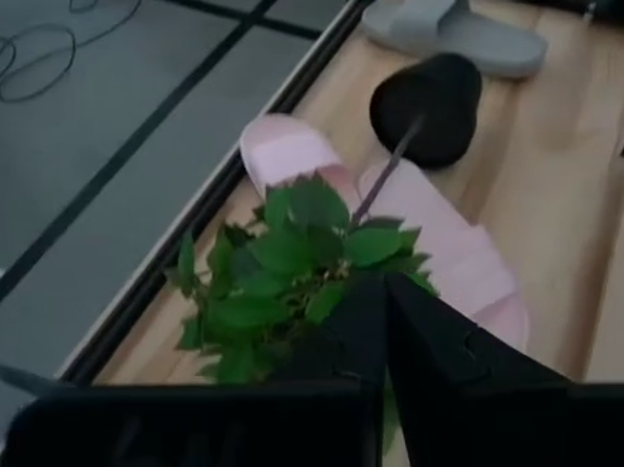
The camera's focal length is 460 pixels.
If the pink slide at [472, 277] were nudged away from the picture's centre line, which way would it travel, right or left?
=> right
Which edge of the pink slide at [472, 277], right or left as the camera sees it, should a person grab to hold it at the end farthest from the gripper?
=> right
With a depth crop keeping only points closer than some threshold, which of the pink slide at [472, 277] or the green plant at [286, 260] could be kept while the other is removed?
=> the green plant
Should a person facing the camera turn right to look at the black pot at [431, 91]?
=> no
